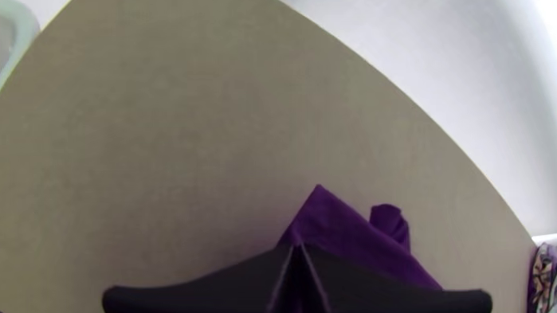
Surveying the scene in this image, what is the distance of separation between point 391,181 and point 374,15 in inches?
7.25

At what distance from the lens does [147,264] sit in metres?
0.115

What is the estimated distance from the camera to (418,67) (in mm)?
303

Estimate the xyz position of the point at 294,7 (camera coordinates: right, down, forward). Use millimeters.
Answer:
(15, -169, 278)

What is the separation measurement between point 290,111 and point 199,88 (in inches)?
2.40

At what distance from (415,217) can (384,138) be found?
74 mm

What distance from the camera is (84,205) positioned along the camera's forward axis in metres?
0.108

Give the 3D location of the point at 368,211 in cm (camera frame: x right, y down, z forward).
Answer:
(6.5, 4.0, 19.0)

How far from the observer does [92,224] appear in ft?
0.354

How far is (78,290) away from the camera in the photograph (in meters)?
0.094

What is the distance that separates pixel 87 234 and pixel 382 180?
20.1 centimetres

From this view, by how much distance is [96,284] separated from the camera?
0.099 metres

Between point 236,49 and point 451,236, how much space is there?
0.886 ft

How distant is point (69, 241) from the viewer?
3.91 inches

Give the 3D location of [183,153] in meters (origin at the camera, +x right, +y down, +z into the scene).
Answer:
(-0.050, -0.002, 0.140)

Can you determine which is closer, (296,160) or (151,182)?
(151,182)

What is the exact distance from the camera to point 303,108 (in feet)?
0.609

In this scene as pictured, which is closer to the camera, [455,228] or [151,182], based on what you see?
[151,182]

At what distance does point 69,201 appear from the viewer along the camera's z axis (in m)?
0.104

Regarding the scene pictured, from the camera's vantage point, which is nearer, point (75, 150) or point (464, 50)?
point (75, 150)

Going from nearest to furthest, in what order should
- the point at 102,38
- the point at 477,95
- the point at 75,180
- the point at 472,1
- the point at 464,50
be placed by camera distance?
1. the point at 75,180
2. the point at 102,38
3. the point at 472,1
4. the point at 464,50
5. the point at 477,95

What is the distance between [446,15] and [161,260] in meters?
0.325

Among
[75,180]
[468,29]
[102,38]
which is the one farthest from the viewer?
[468,29]
